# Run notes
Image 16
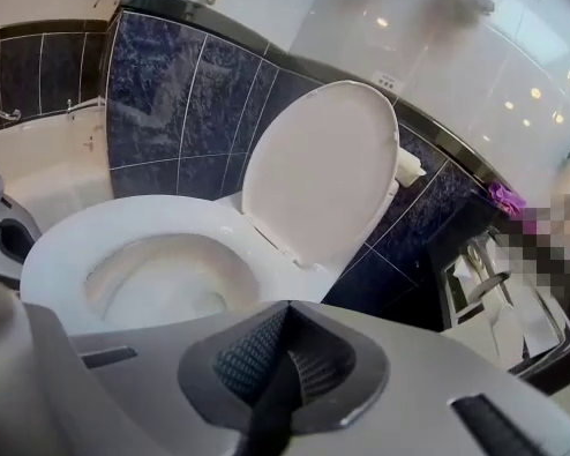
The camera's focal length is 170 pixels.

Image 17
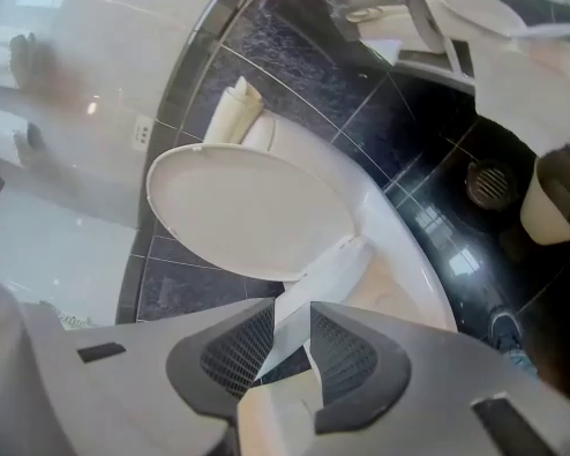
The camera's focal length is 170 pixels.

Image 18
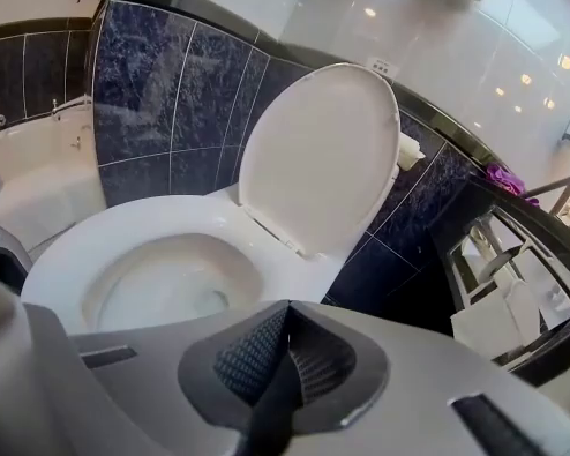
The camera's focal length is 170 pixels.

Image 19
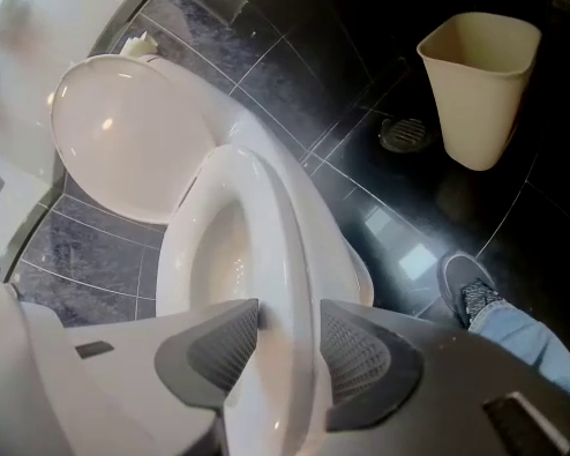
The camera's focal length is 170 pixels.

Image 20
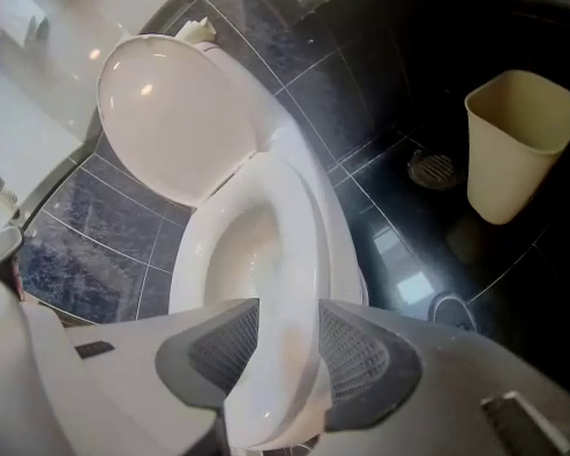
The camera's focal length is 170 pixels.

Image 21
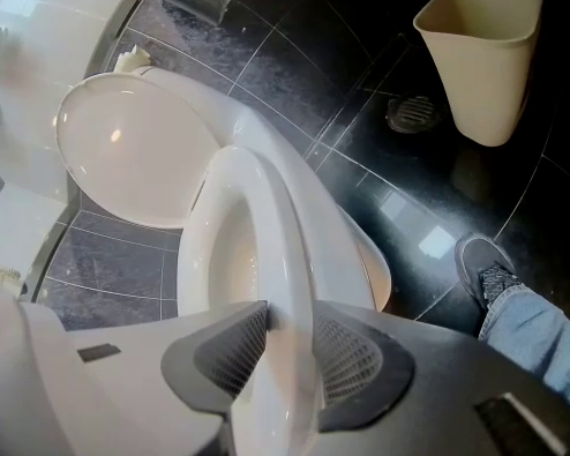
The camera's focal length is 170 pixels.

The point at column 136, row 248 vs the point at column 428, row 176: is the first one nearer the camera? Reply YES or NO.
NO
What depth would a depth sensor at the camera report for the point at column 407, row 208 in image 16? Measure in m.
0.496
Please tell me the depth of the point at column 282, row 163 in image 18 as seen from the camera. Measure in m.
0.412
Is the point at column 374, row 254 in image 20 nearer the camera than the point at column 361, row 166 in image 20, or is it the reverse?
point at column 374, row 254 in image 20
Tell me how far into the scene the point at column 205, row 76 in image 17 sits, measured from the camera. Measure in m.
0.297
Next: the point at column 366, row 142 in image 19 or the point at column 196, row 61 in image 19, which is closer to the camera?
point at column 196, row 61 in image 19
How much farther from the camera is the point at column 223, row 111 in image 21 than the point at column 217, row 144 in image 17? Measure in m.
0.102
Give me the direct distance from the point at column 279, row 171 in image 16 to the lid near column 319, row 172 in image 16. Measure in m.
0.106
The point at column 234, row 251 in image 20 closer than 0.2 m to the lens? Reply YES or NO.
NO
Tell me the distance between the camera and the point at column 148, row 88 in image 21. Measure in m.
0.232
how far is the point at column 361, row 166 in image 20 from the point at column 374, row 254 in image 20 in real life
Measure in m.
0.383
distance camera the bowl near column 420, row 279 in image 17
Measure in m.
0.283
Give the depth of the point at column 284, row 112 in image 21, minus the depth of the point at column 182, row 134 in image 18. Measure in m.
0.093
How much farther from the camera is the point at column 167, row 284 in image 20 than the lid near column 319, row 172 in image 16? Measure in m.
0.165
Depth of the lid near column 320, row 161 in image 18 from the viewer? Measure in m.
0.373
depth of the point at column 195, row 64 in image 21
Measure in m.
0.369
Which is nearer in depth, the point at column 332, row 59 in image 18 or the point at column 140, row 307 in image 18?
point at column 140, row 307 in image 18
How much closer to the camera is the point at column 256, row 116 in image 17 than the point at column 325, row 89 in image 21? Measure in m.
0.241
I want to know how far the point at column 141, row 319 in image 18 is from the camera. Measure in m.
0.300
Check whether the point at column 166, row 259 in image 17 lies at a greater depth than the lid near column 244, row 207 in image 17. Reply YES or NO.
YES
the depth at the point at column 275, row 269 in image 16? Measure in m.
0.412
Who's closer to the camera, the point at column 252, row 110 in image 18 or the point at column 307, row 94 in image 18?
point at column 307, row 94 in image 18
